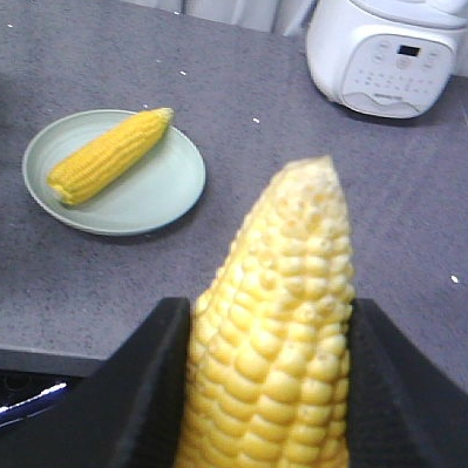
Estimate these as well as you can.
Determine whether the yellow corn cob at (x=80, y=176) is narrower than 4 in. Reply YES or NO.
=> YES
For this image, determine the depth of the cream plate. Round it.
=> around 26 in
Could you estimate how far the yellow corn cob at (x=80, y=176) is from the camera? Round it.
=> around 24 in
